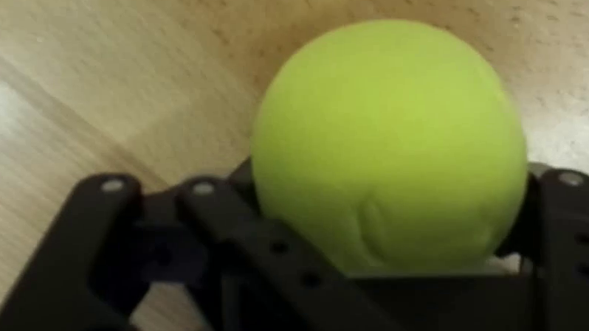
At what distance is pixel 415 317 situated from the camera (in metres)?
0.088

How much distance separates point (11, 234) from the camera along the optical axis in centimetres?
18.7

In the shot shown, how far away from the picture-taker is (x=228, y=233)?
97 mm

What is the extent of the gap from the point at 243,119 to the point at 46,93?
2.49 inches

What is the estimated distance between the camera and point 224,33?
0.530ft

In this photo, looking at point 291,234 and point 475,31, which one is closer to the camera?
point 291,234

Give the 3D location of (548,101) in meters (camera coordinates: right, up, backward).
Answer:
(0.079, 0.020, -0.170)

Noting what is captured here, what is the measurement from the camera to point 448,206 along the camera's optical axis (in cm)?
11.1

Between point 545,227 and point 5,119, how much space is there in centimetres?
15.8

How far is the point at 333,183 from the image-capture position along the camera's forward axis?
0.111 metres

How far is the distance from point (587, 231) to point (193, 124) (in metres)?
0.114

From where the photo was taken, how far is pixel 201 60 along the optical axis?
16.4 centimetres

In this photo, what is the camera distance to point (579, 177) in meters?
0.126

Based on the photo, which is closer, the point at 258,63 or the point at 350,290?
the point at 350,290

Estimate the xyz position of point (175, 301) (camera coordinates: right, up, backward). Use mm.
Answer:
(-43, -49, -195)

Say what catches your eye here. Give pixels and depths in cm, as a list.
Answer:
- round yellow-green fruit (390,138): 10.9 cm

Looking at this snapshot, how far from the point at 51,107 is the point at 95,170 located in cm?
2.5

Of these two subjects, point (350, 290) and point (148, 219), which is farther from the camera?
point (148, 219)
